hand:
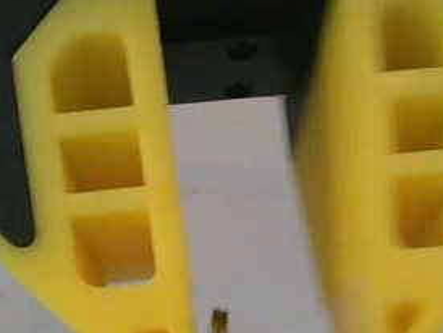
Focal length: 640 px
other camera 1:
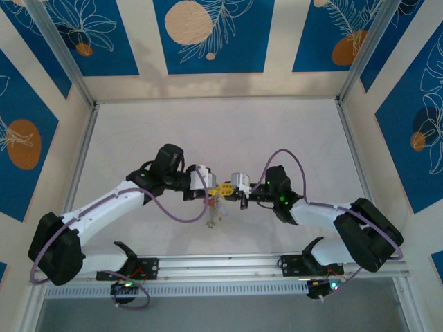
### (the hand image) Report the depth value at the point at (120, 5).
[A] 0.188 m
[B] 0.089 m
B

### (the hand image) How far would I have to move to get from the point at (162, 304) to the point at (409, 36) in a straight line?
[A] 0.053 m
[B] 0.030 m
A

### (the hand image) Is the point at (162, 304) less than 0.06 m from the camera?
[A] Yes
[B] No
B

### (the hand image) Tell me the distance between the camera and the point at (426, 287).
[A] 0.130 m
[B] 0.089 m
B

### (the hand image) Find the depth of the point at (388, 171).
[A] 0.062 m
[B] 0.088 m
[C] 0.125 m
B

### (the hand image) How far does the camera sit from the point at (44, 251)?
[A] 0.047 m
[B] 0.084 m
B

